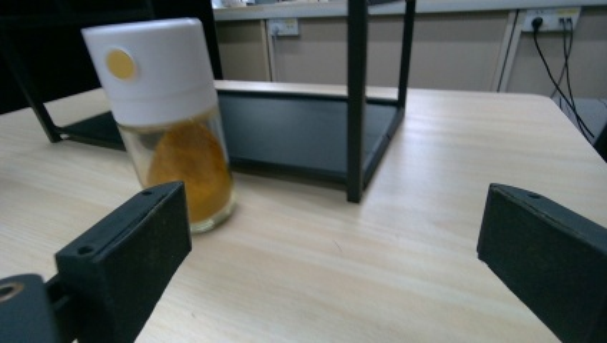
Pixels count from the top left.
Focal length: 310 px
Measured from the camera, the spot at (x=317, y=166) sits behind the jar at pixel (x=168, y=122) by 10.2cm.
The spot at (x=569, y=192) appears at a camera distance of 27.6cm.
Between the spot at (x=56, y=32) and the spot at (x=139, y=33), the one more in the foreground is the spot at (x=139, y=33).
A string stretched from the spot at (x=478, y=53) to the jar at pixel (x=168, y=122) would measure 150.3cm.
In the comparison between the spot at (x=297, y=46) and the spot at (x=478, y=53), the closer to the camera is the spot at (x=478, y=53).
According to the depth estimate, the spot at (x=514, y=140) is 36.9cm from the camera.
